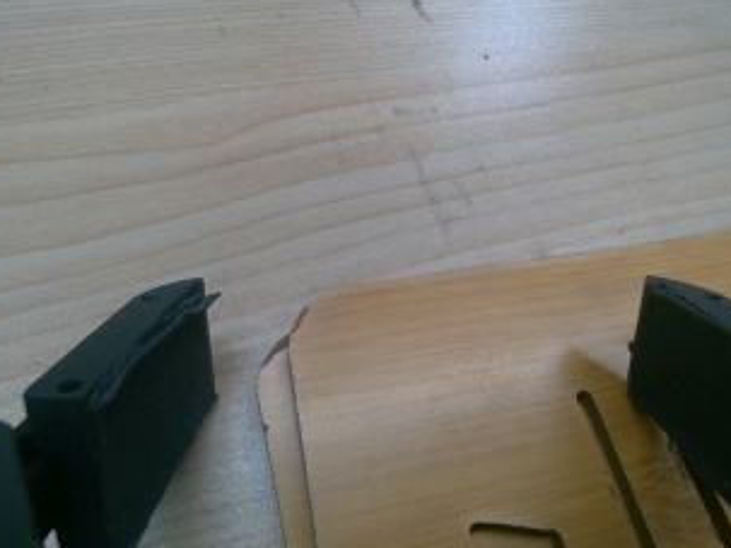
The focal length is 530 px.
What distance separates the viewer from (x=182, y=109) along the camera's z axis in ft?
0.446

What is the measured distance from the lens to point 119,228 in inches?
4.59

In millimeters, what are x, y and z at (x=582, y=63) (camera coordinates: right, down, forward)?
(68, -65, 162)

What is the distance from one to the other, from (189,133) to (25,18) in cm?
6.6

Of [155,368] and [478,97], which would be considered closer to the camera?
[155,368]

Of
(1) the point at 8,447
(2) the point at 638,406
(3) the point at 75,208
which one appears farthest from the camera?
(3) the point at 75,208

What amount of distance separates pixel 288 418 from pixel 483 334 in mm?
41

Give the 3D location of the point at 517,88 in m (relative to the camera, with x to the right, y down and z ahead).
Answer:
(0.045, -0.054, 0.153)

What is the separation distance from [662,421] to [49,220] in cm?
12.8

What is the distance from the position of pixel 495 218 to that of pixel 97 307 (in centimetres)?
9.2

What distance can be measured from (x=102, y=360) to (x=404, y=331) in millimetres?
55

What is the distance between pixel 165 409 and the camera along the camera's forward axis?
0.071m

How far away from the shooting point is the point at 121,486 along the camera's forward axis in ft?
0.201

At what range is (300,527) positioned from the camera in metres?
0.085

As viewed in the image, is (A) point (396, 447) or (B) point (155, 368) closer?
(B) point (155, 368)

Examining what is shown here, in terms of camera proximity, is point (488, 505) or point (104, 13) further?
point (104, 13)

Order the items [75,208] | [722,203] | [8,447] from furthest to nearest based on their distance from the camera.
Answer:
1. [722,203]
2. [75,208]
3. [8,447]

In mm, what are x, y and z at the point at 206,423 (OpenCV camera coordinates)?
(-30, 28, 99)

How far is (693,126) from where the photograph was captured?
0.153 metres

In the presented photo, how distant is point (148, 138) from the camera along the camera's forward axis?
0.130m

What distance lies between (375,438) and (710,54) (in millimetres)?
172

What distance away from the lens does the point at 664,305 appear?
8.3 cm

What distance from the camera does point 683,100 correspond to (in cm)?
15.8
